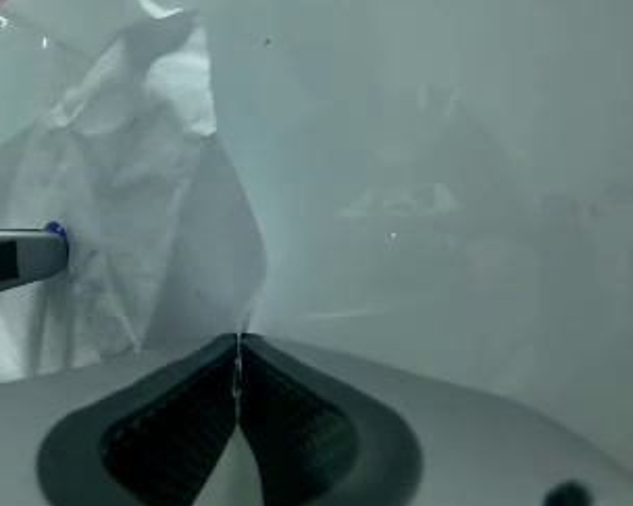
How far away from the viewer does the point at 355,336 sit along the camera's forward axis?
0.355 ft

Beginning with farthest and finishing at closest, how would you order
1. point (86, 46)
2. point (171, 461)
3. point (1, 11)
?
point (1, 11)
point (86, 46)
point (171, 461)

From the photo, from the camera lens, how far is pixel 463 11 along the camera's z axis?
8.7 centimetres

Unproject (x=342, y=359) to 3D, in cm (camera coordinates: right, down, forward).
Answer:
(1.0, 3.7, 11.3)

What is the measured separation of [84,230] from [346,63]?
153mm

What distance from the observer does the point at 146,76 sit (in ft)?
0.406

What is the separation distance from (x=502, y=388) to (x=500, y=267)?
0.037 meters

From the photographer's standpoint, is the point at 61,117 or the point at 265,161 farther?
the point at 61,117

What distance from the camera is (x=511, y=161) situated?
0.294 ft

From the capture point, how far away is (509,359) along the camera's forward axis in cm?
9.5

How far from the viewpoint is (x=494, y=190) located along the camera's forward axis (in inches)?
3.63

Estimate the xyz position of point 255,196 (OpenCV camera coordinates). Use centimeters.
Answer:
(-2.3, -2.1, 11.7)

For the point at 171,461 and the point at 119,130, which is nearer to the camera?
the point at 171,461

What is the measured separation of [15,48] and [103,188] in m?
0.299

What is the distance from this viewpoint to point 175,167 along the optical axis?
12.2 cm

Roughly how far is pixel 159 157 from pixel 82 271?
0.081 meters

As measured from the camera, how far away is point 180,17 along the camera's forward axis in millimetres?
120

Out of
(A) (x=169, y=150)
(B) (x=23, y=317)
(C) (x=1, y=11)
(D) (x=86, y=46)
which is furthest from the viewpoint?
(C) (x=1, y=11)

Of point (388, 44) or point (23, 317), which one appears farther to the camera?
point (23, 317)

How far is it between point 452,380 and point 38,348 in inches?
9.46

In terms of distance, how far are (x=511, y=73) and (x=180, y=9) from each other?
15.4cm

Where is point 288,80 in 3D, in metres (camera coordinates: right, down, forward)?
(-0.009, -0.065, 0.107)

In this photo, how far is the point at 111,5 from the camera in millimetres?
139
